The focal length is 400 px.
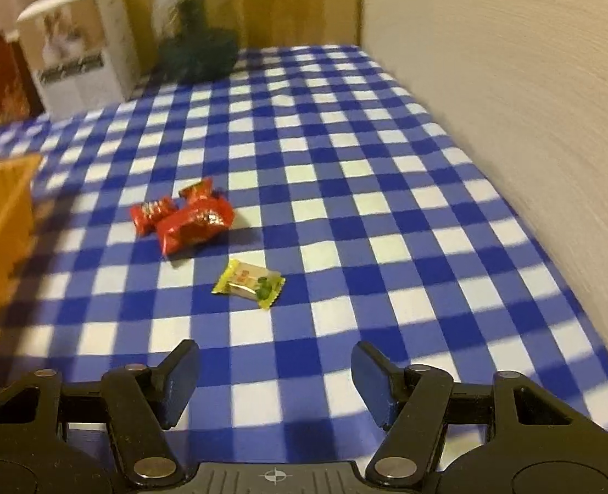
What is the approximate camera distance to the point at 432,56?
451 millimetres

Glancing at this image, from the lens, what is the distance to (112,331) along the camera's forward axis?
265 mm

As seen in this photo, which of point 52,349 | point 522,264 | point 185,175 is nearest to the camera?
point 52,349

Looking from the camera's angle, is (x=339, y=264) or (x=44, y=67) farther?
(x=44, y=67)

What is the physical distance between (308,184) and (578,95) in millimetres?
250

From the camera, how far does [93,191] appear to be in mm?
390

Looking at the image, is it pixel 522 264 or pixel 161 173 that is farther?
pixel 161 173

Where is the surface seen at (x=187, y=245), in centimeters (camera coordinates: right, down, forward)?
(-9.5, -0.1, 32.6)

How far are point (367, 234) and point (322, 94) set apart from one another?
279 millimetres

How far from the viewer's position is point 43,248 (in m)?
0.330

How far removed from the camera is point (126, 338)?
0.854 ft

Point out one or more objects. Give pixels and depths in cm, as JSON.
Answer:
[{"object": "sweets", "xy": [188, 216], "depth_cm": 30.9}]

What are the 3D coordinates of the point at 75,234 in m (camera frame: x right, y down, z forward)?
(-0.213, -0.012, 0.343)

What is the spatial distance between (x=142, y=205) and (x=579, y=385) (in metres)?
0.374

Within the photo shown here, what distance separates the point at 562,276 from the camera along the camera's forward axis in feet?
0.938

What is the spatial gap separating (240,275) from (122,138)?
0.983ft

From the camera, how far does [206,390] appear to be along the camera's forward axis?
0.766 feet

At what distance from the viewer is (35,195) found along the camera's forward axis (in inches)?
15.60
